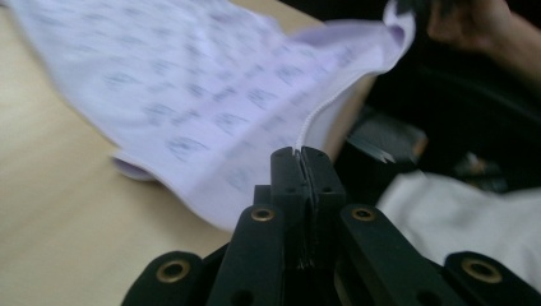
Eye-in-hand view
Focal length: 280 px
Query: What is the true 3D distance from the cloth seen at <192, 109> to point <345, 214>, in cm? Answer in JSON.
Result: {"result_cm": 23}
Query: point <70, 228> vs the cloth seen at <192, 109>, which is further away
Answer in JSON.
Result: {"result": "cloth seen at <192, 109>"}
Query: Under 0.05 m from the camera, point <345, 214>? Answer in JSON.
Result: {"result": false}
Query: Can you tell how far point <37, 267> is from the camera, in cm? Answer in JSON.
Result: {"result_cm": 15}
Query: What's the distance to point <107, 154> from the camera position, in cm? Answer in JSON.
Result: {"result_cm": 22}
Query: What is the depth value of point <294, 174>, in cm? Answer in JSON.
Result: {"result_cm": 9}
